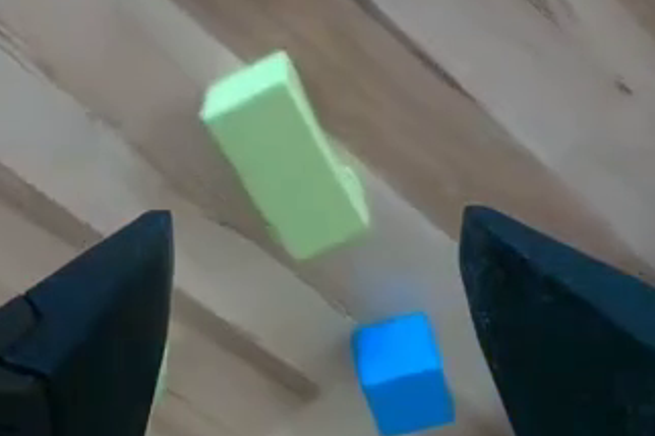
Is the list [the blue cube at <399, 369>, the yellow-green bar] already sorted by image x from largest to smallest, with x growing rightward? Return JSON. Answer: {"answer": "yes"}
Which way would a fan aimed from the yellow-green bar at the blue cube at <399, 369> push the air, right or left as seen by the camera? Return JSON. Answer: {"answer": "right"}
